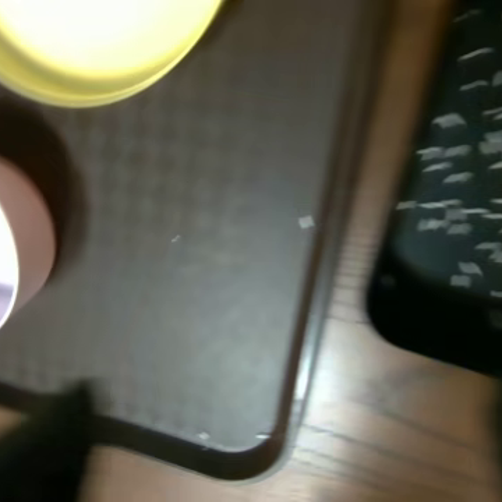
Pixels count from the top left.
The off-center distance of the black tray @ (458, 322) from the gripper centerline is 94 millimeters to the right.
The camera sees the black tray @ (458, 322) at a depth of 247 millimeters.
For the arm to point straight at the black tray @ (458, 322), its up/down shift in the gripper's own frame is 68 millimeters down.
